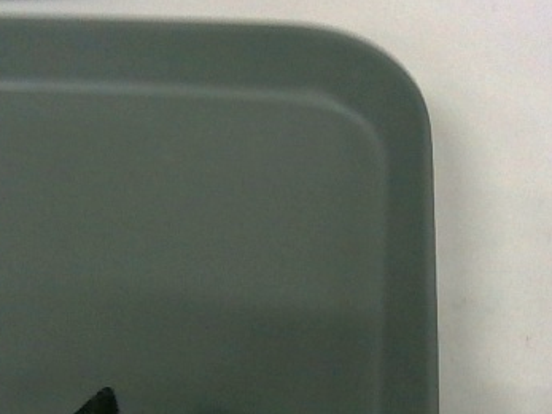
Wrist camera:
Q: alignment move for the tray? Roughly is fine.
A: Move 72 mm to the left and 3 mm up to align with the tray.
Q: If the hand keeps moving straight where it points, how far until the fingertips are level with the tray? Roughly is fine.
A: Something like 60 mm.
